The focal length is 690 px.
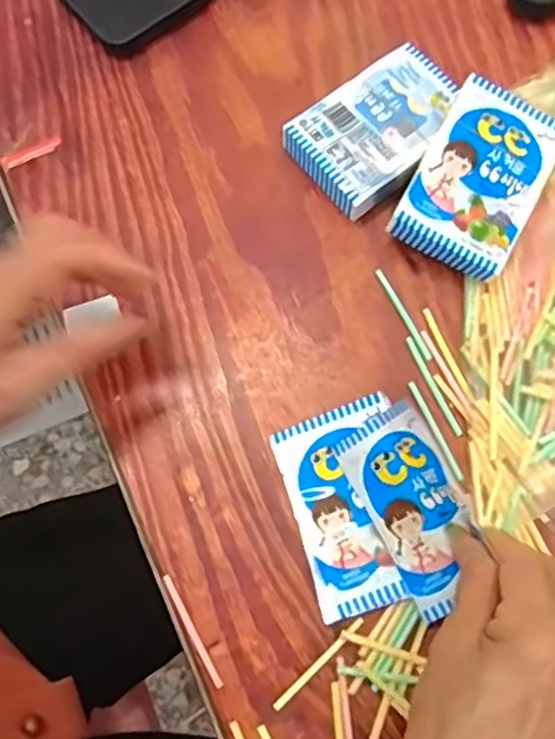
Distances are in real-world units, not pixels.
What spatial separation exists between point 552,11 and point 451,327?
24.3cm

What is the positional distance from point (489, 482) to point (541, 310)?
0.10 m

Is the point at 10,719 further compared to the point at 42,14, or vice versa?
the point at 42,14

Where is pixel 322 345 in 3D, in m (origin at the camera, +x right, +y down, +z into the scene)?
(0.027, -0.014, 0.410)

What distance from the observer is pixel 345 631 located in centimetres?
35.8

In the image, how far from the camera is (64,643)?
492 millimetres

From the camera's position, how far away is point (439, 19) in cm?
47.5

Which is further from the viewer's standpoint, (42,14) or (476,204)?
(42,14)

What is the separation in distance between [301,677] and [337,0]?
0.44 meters

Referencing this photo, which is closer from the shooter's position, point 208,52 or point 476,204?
point 476,204

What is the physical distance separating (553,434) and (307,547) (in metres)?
0.15

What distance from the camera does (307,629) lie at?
0.36 meters

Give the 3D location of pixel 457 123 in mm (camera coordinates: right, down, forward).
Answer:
(105, -144, 399)

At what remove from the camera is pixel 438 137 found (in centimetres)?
40.2

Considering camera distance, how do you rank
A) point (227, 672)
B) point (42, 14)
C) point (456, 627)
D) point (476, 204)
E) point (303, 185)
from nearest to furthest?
point (456, 627) → point (227, 672) → point (476, 204) → point (303, 185) → point (42, 14)

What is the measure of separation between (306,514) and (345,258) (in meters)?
0.16

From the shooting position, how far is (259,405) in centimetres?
40.0

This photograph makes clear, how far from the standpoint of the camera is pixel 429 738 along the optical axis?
27.5 centimetres

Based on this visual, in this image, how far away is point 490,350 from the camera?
1.297 feet

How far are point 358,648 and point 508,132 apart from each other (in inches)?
11.93

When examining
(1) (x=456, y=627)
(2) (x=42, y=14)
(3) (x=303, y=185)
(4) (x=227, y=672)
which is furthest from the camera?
(2) (x=42, y=14)

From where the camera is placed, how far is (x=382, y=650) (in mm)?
353

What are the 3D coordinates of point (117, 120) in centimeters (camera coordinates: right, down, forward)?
(-10.4, -16.2, 45.6)
